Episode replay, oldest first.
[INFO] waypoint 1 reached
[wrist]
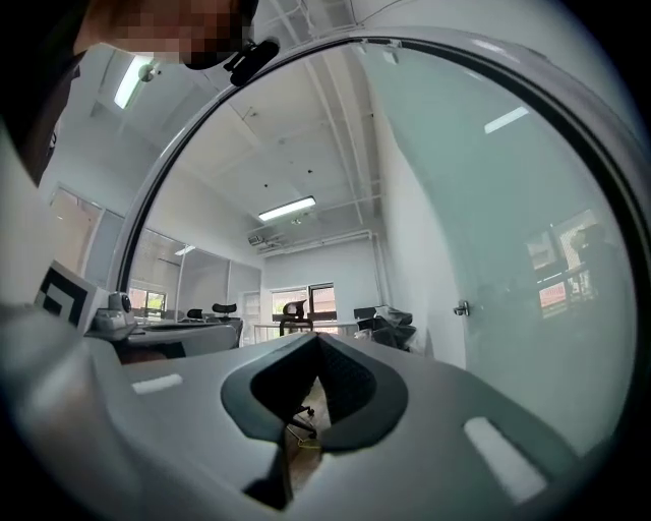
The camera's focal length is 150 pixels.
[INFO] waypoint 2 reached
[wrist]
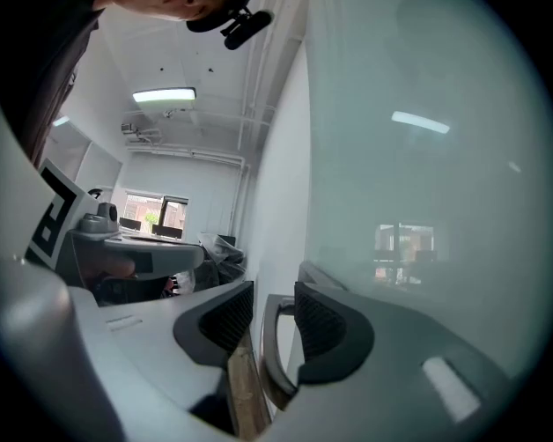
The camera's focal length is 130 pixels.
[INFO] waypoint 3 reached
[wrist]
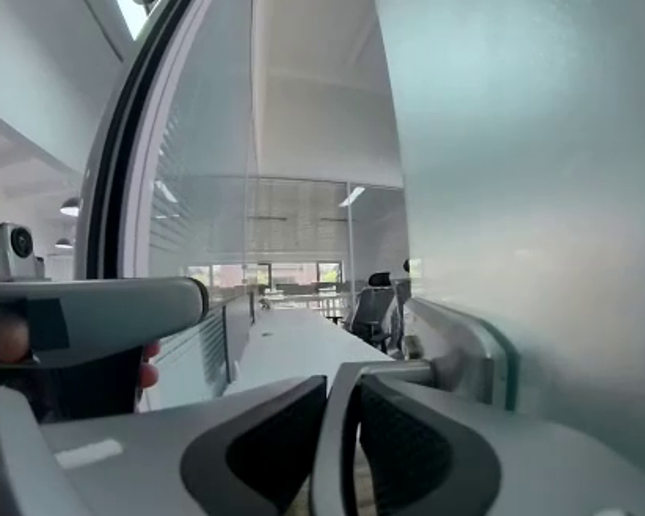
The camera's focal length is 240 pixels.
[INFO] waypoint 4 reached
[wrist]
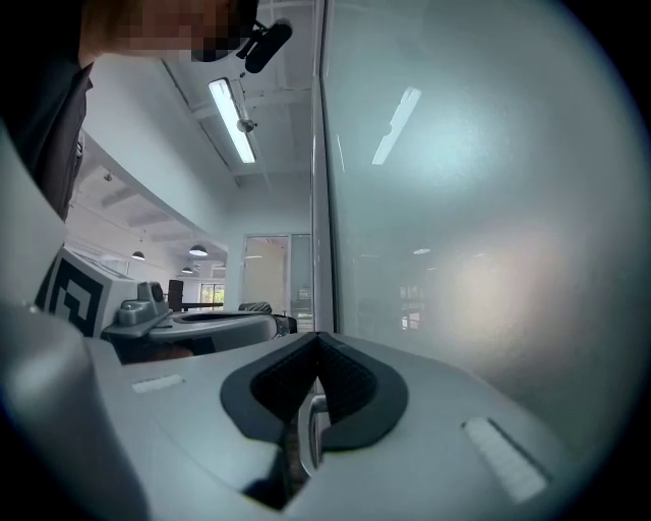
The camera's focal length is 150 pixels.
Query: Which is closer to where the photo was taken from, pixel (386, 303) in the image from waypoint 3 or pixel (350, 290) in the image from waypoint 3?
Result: Of the two, pixel (386, 303) in the image from waypoint 3 and pixel (350, 290) in the image from waypoint 3, the one nearest the camera is pixel (386, 303) in the image from waypoint 3.
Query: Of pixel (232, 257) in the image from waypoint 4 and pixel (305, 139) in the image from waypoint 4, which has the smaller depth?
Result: Looking at pixel (232, 257) in the image from waypoint 4 and pixel (305, 139) in the image from waypoint 4, what sits nearer the lens is pixel (305, 139) in the image from waypoint 4.
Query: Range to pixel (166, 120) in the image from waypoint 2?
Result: Seen from the camera, pixel (166, 120) in the image from waypoint 2 lies at a depth of 240 cm.
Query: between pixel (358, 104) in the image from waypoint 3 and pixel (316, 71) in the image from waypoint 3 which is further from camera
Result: Measured from the camera, the farther of pixel (358, 104) in the image from waypoint 3 and pixel (316, 71) in the image from waypoint 3 is pixel (358, 104) in the image from waypoint 3.
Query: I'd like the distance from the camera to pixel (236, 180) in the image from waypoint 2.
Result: The depth of pixel (236, 180) in the image from waypoint 2 is 322 cm.
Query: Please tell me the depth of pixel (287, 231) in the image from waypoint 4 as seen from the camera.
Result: From where the picture was taken, pixel (287, 231) in the image from waypoint 4 is about 323 cm away.
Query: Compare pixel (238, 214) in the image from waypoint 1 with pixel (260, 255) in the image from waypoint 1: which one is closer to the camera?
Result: Pixel (238, 214) in the image from waypoint 1 and pixel (260, 255) in the image from waypoint 1 differ in depth, and the closer of them is pixel (238, 214) in the image from waypoint 1.
